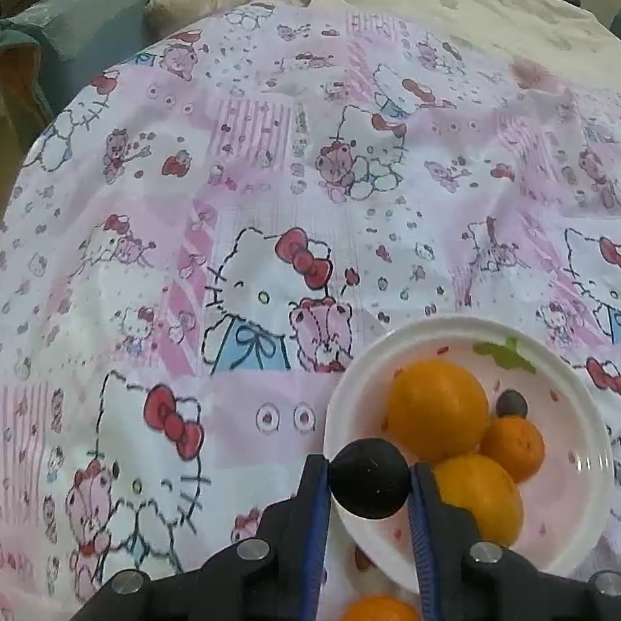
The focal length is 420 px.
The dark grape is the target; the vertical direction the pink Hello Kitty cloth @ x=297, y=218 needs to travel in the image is down.
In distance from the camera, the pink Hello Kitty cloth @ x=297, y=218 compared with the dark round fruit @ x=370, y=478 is farther.
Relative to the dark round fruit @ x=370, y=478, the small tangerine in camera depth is farther.
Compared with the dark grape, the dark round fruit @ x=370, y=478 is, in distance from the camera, closer.
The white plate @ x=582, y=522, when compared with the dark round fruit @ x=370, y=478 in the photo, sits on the right.
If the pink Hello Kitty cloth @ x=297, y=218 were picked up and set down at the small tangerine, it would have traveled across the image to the right.
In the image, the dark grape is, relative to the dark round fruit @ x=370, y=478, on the right.
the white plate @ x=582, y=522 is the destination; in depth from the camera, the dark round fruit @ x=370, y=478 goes farther
